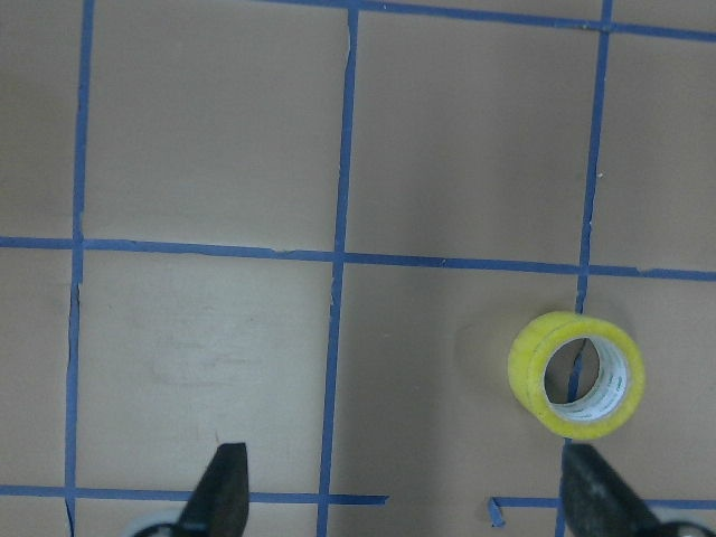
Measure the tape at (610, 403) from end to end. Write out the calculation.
Real size: about 10.9 cm
Endpoints: (560, 435), (590, 318)
Size in the image = sqrt((590 - 560)^2 + (435 - 318)^2) = 121 px
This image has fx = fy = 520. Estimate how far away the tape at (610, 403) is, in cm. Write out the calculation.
Distance = focal length * real size / size in the image = 520 * 10.9 / 121 = 46.8 cm
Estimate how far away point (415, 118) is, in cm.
49.2
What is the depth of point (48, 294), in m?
0.48
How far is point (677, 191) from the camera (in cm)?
51.3
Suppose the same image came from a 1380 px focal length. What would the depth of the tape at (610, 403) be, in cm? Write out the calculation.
Distance = focal length * real size / size in the image = 1380 * 10.9 / 121 = 124.3 cm
